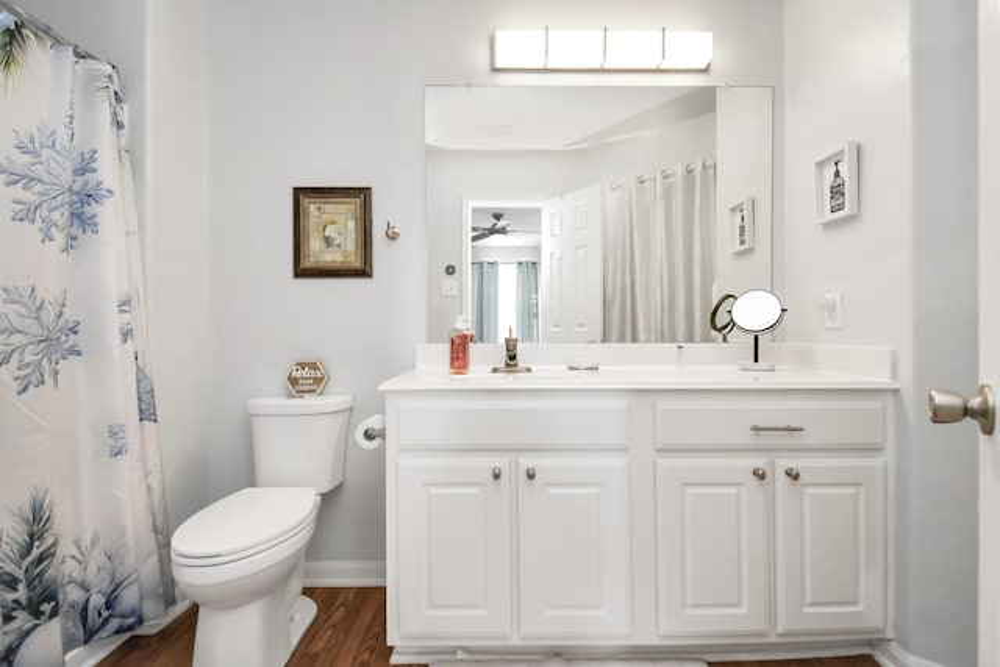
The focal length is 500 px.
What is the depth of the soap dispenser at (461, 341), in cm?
184.9
